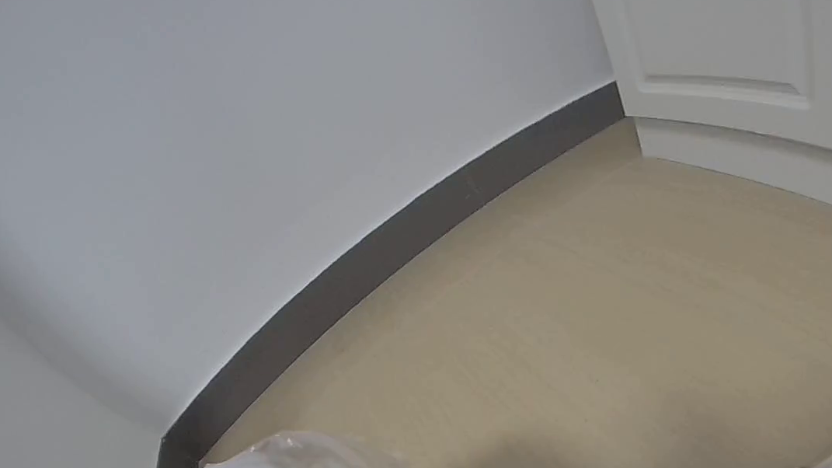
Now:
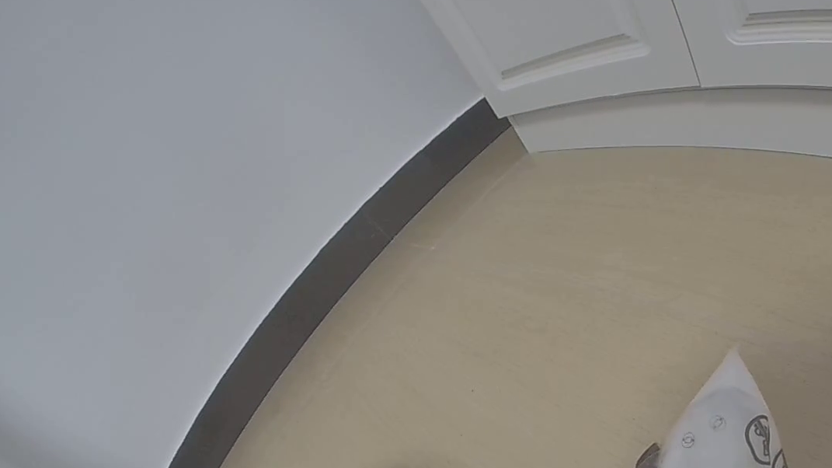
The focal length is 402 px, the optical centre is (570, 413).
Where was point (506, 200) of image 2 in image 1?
[621, 197]
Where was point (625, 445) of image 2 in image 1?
[756, 460]
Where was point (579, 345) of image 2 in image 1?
[713, 362]
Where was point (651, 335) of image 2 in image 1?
[782, 369]
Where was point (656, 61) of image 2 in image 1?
[813, 118]
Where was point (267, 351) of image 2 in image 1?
[337, 287]
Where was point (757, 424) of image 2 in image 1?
out of view
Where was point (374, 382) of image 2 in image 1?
[473, 347]
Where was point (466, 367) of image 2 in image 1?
[589, 355]
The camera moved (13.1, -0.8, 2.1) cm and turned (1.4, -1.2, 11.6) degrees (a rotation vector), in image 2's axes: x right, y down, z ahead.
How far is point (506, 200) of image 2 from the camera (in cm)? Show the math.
In image 1: (621, 197)
Lens distortion: too large to triangulate
Depth ≈ 60.8 cm
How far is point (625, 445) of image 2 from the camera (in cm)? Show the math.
In image 1: (756, 460)
Lens distortion: too large to triangulate
Depth ≈ 29.6 cm
